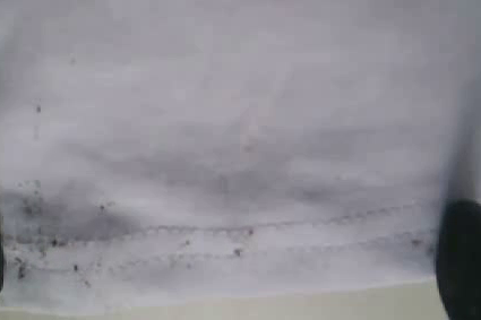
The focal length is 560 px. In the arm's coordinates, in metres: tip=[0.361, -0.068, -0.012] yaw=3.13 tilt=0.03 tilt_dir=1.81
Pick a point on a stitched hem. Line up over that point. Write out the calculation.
Stitched hem: at (233, 249)
Going straight down, the gripper lands at: (217, 230)
Gap right in the image ≈ 0.004 m
Gap up in the image ≈ -0.005 m
Image right, in the arm's axes = (cos(yaw), sin(yaw)) = (cos(3.13), sin(3.13)) = (-1.000, 0.012)
Image up, in the arm's axes = (-sin(yaw), cos(yaw)) = (-0.012, -1.000)
Move = gap right × image right + gap up × image up = 0.004 × (-1.000, 0.012) + (-0.005) × (-0.012, -1.000) = (-0.004, 0.005) m
Target = tip + move = (0.361, -0.068) + (-0.004, 0.005) = (0.357, -0.063) m
Distance to move = √((-0.004)² + 0.005²) = 0.006 m
Lined up before the move (within 0.02 m)? 0.006 < 0.02, so yes
